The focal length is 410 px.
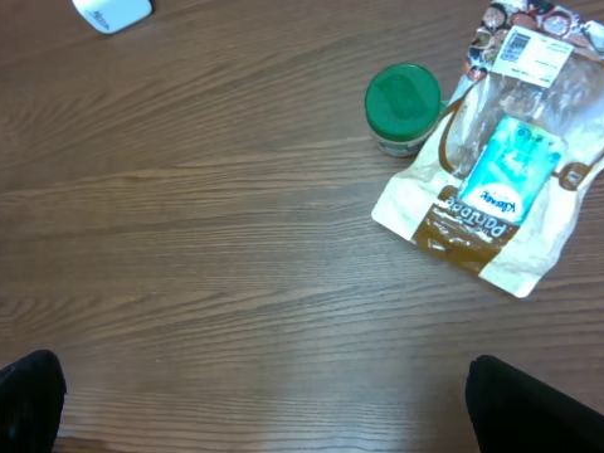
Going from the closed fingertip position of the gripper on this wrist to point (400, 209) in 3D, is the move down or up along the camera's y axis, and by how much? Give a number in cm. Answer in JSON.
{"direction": "up", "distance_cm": 5.0}

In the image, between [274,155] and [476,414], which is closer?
[476,414]

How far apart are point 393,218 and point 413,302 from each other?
0.308 ft

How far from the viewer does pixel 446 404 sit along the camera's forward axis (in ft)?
1.34

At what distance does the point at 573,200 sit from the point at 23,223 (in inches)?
26.21

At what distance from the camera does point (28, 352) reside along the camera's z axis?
1.796ft

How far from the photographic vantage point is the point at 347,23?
468 millimetres

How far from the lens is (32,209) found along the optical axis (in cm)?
56.7

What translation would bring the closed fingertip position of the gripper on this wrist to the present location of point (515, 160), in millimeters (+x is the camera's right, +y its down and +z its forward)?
(169, -85, 229)

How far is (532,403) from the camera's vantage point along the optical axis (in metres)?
0.08

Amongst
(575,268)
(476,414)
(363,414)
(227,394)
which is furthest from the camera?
(227,394)

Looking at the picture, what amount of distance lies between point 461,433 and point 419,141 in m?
0.28

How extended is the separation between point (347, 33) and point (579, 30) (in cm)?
22.3

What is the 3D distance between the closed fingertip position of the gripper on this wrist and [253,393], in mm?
398

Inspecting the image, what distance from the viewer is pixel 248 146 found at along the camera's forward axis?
48.6 cm

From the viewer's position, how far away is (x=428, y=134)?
1.248 feet

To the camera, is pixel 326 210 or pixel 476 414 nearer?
pixel 476 414

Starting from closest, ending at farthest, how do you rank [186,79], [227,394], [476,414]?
[476,414] → [227,394] → [186,79]

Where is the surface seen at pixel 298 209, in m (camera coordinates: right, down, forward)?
(-0.004, -0.019, 0.464)

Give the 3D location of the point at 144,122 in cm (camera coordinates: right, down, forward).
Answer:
(-21.0, -13.8, 52.9)

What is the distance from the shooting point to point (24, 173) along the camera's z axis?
57.7 cm

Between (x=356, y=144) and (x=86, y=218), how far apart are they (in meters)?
0.38

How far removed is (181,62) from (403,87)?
1.006 feet

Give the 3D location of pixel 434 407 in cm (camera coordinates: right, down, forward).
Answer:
(12.9, 17.7, 41.0)

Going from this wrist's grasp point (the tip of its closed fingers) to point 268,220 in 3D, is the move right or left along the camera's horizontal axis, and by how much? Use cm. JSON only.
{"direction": "left", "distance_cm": 3.2}

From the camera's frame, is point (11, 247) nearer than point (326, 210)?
No

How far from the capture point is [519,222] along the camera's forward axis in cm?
32.7
